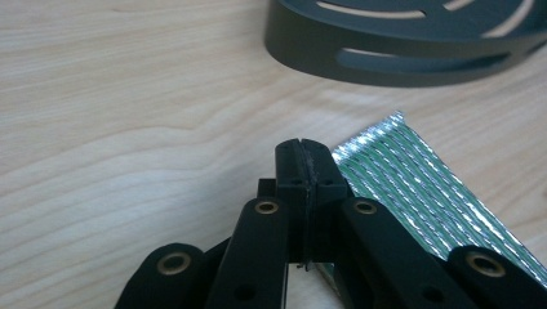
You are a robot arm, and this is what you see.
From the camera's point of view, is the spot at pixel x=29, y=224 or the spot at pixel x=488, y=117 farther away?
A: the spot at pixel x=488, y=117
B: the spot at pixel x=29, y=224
A
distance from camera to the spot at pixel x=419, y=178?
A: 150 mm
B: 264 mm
A
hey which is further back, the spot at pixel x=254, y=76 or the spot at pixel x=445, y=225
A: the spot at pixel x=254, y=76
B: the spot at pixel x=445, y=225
A
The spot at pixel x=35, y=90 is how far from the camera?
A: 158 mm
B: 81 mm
A
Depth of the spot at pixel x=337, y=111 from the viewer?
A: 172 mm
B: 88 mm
A
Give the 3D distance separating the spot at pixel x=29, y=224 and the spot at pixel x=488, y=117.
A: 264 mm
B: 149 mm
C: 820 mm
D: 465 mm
A
